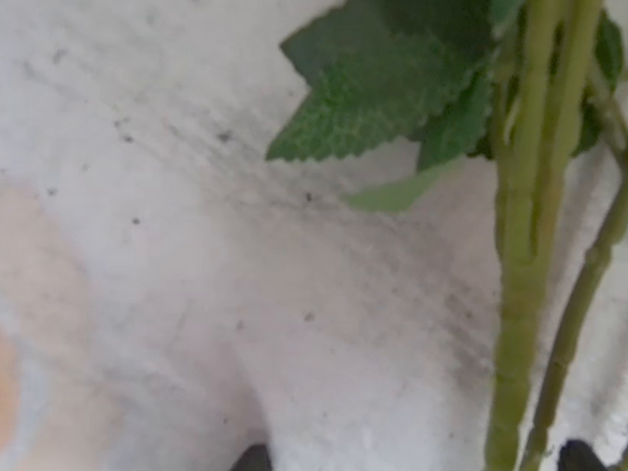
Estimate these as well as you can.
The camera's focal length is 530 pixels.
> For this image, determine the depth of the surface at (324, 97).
8 cm or so.
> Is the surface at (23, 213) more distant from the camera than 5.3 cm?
Yes.
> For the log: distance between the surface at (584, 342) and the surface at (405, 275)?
Roughly 4 cm.
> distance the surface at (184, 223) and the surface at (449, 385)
The distance is about 6 cm.
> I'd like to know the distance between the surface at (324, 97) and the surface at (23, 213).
That's roughly 5 cm.
